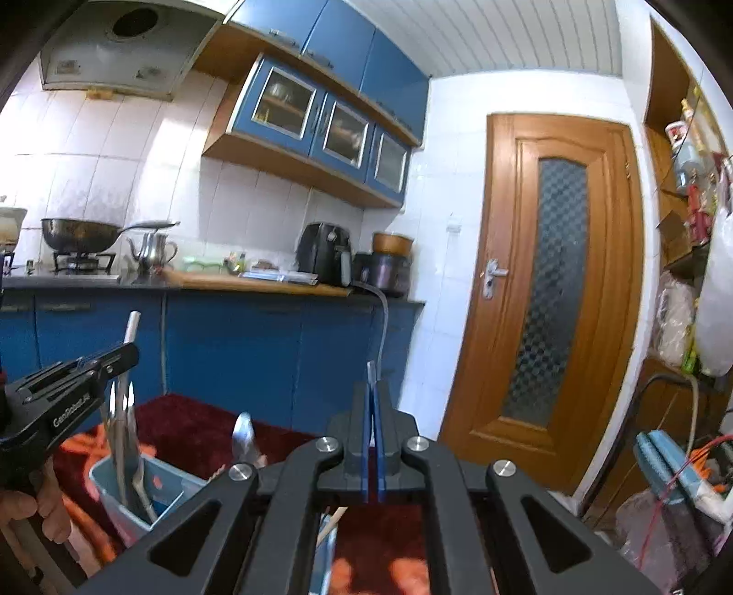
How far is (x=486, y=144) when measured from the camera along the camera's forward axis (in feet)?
3.840

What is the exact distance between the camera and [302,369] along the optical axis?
96.9 centimetres

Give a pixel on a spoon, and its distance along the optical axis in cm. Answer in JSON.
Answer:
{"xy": [243, 437], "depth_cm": 16.7}

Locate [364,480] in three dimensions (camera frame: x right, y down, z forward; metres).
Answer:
(-0.001, 0.045, 0.069)

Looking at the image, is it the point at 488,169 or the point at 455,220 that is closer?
the point at 488,169

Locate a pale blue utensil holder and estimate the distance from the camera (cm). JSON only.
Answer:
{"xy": [161, 492], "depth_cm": 15.7}

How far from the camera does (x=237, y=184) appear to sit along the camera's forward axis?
3.516 feet

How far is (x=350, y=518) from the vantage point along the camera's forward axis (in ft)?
0.865

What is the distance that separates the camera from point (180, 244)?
3.097 ft

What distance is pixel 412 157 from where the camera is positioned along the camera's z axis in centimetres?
150.7

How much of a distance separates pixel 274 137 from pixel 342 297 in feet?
2.222

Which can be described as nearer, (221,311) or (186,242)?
(221,311)

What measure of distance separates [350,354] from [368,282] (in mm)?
412

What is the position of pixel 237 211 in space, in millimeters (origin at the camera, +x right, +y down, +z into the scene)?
(-586, -482, 1110)

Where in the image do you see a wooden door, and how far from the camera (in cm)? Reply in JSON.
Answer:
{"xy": [555, 293], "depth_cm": 103.8}

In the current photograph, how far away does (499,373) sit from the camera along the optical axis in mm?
1177

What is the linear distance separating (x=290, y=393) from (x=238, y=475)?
93.9cm

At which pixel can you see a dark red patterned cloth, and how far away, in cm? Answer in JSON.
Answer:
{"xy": [193, 421], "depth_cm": 37.1}

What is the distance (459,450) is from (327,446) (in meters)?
1.440

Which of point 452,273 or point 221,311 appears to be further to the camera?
point 452,273

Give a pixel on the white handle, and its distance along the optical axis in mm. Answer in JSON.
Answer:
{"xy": [132, 327], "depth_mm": 169}

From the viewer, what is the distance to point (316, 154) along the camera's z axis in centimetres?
101.7
